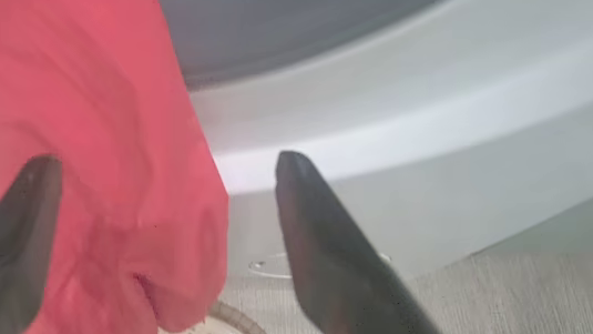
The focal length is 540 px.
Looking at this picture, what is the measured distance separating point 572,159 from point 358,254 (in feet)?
0.859

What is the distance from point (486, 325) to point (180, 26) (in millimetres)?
504

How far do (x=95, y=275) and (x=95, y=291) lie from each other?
1.4 cm

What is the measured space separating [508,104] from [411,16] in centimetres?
7.0

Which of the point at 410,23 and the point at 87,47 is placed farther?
the point at 410,23

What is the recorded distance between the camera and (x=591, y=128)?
0.905 feet

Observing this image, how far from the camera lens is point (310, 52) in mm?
233

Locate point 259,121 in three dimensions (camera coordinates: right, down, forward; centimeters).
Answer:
(-1.9, -2.3, 27.4)

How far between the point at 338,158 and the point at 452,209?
0.341 ft

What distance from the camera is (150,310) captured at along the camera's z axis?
0.853 ft

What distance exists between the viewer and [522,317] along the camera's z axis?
0.624 meters

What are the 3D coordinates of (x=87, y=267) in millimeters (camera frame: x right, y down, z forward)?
(-100, 49, 250)

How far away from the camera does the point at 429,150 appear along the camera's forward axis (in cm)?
28.2

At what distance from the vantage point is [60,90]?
0.649ft

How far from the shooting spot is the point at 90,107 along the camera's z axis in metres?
0.202

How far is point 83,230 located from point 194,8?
110mm

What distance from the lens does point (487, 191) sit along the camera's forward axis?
1.113ft

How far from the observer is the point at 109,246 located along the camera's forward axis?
0.231 m

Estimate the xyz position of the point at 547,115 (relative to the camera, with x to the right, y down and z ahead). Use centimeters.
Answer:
(10.7, -2.3, 26.1)
